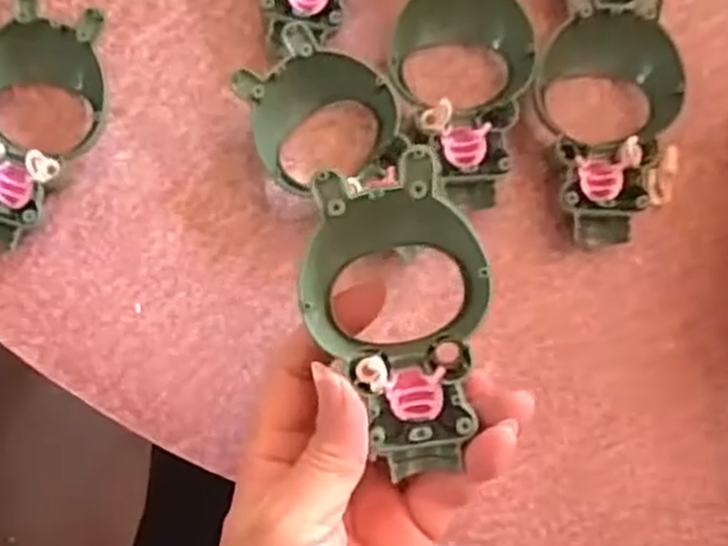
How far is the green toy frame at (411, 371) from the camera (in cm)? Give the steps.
Edge pixels: (359, 179), (450, 471)
Actual size ≈ 9.9 cm
Size in pixels = √((450 - 359)² + (471 - 179)²) = 306 px
Focal length ≈ 740 px
Distance from the camera = focal length · actual size / size in pixels = 740 · 9.9 / 306 = 23.9 cm
